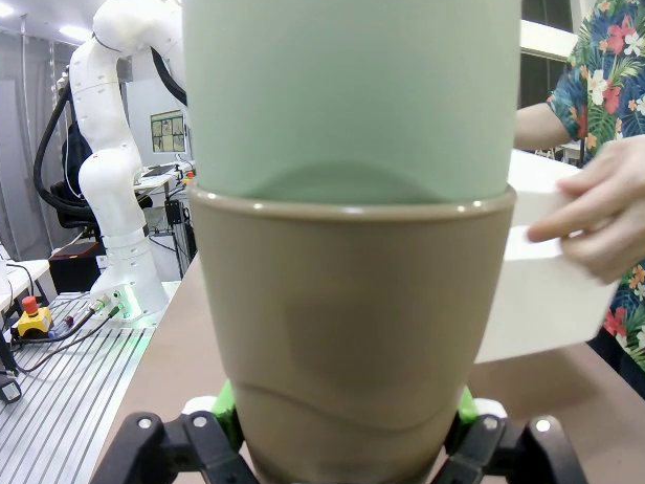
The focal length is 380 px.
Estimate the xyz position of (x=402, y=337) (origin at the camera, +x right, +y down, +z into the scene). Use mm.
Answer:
(15, 18, 67)

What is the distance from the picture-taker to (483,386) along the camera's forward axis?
37.3 cm

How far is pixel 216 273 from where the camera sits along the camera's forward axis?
74 mm

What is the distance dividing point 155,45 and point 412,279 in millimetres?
822

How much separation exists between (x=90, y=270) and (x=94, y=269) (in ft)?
0.099

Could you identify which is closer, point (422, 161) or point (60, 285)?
point (422, 161)

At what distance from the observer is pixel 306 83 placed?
0.180 ft

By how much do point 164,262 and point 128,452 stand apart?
8.532ft

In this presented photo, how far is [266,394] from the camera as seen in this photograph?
7.9 centimetres

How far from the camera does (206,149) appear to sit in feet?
0.222

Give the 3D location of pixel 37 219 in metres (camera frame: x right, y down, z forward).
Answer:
(-3.040, -0.257, 3.164)

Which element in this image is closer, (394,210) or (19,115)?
(394,210)

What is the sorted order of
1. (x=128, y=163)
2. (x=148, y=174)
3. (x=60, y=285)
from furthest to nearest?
(x=148, y=174), (x=60, y=285), (x=128, y=163)

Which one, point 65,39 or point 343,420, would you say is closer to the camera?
point 343,420

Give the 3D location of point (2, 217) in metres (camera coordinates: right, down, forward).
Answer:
(-2.960, -0.247, 2.551)

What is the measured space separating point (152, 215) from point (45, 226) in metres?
1.985

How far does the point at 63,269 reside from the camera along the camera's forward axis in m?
1.953

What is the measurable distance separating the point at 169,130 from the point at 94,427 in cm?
295.7

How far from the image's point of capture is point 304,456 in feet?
0.270

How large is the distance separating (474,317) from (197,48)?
0.078 metres

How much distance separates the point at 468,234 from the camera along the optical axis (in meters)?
0.063

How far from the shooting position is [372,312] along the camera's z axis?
6.4 centimetres

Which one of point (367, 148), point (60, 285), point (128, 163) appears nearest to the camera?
point (367, 148)
